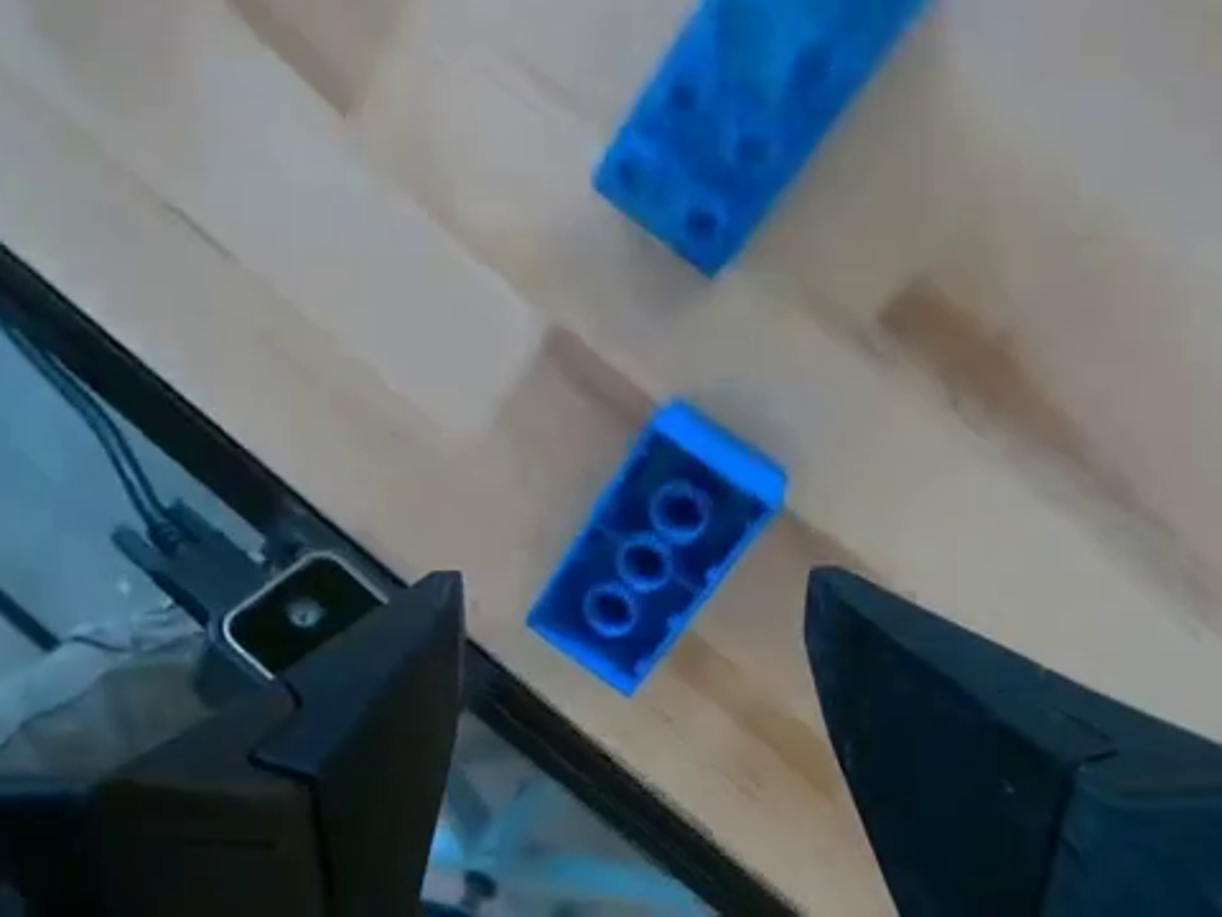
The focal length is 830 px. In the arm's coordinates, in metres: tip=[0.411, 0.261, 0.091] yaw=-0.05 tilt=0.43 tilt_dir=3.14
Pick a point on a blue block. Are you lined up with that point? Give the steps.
Blue block: at (688, 505)
Going straight down, the gripper lands at: (780, 408)
Error right in the image ≈ -0.015 m
Error up in the image ≈ -0.020 m
Image right, in the arm's axes = (cos(yaw), sin(yaw)) = (cos(-0.05), sin(-0.05)) = (0.999, -0.050)
Image up, in the arm's axes = (-sin(yaw), cos(yaw)) = (0.050, 0.999)
Move = error right * image right + error up * image up = -0.015 * (0.999, -0.050) + (-0.020) * (0.050, 0.999) = (-0.016, -0.019) m
New position = tip + move = (0.411, 0.261) + (-0.016, -0.019) = (0.395, 0.242) m
Distance to move = sqrt((-0.016)^2 + (-0.019)^2) = 0.025 m
Lined up (within 0.02 m)? 0.025 >= 0.02, so no
